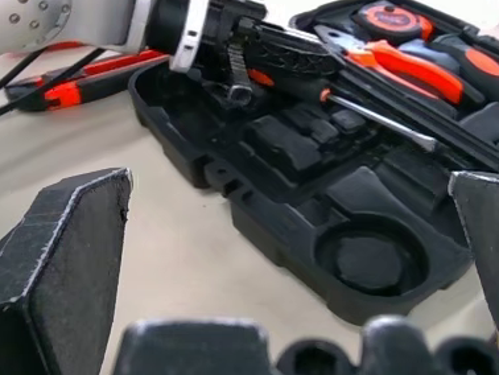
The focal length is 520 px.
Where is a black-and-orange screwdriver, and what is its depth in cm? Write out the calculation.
Pixel: (312, 90)
Edges: (271, 74), (434, 139)
Size in the image = sqrt((434 - 271)^2 + (139 - 74)^2) = 175 px
Real size ≈ 11.5 cm
Distance from the camera = focal length * real size / size in the image = 520 * 11.5 / 175 = 34.2 cm
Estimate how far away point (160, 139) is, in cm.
32.3
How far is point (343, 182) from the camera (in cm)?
29.4
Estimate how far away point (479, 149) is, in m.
0.309
